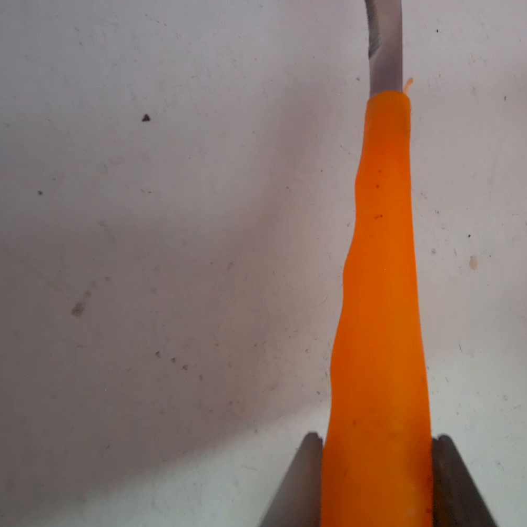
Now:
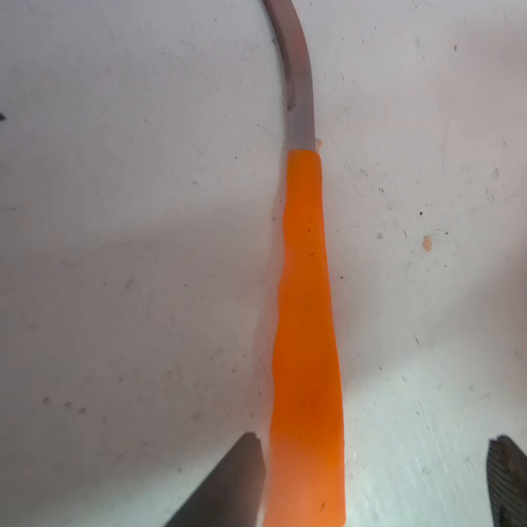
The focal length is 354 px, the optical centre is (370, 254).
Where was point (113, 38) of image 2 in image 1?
[235, 64]
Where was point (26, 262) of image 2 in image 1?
[154, 236]
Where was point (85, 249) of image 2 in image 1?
[199, 232]
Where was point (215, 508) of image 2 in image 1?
on the gripper
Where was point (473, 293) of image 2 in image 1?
[510, 312]
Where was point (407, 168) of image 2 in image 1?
[459, 195]
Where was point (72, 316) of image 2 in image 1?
[184, 286]
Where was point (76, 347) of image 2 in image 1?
[185, 312]
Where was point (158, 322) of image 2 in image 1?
[250, 300]
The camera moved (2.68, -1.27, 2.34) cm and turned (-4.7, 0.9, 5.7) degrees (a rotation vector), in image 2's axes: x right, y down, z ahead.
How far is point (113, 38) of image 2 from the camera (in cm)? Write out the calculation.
Same point in image 1: (235, 64)
Lens distortion: small, but non-square pixels can throw off triangulation
Depth by eye ≈ 14.7 cm
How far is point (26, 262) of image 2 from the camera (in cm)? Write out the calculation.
Same point in image 1: (154, 236)
Lens distortion: small
Without the rotation = (154, 236) rotated by (4.7, -0.9, -5.7) degrees = (143, 229)
Shift in x = 143 − 26 = 117 px
Pixels from centre = 143 − 370 = -227 px
Depth = (focal length × move right − pixels from centre × move ahead) ÷ shift = (354 × 2.68 − (-227) × 2.34) ÷ 117 = (948.72 − (-531.18)) ÷ 117 = 1479.9 ÷ 117 = 12.6 cm
